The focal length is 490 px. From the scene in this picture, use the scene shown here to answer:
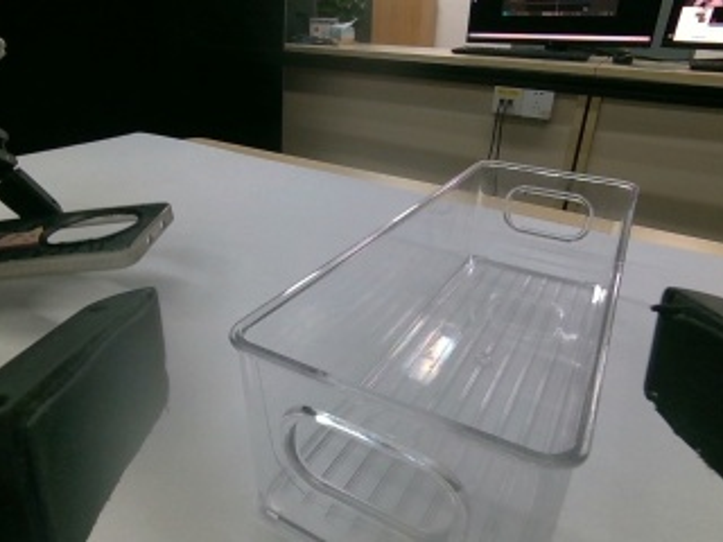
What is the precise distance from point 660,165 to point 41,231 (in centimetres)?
148.6

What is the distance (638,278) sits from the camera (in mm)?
344

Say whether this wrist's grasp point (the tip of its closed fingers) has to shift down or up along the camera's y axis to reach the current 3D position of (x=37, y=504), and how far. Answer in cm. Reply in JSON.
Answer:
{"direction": "down", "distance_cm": 1.8}

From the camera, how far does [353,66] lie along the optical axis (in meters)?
1.268

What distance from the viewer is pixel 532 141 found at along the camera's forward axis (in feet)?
4.823

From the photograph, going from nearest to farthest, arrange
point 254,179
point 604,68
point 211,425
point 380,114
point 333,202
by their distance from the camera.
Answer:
point 211,425
point 333,202
point 254,179
point 604,68
point 380,114

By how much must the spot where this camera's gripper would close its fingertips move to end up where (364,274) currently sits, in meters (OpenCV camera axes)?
(-0.007, -0.005, 0.098)

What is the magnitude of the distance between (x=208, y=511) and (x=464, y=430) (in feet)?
0.366

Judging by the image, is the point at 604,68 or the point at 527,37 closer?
the point at 604,68

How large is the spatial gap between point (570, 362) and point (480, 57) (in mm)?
1518

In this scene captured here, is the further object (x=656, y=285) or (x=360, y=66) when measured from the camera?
(x=360, y=66)

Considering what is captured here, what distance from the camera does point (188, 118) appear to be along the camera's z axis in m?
1.524

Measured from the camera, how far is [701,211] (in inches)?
52.56

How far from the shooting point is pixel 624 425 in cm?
21.6

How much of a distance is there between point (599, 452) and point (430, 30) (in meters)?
4.590

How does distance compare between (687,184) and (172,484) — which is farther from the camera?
(687,184)

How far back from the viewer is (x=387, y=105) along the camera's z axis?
1643mm

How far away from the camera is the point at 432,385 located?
0.775 feet

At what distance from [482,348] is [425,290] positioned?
1.91 inches

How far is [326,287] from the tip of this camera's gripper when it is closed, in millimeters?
75

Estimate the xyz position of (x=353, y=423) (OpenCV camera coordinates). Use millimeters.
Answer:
(-2, 40, 129)

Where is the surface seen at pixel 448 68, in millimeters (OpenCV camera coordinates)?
(207, -481, 1165)

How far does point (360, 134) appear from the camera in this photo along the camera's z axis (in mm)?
1739

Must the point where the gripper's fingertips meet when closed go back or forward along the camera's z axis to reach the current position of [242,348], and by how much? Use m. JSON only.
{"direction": "forward", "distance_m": 0.027}

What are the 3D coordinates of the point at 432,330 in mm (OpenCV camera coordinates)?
(40, 34, 277)

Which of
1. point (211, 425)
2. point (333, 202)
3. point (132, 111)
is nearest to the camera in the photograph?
point (211, 425)
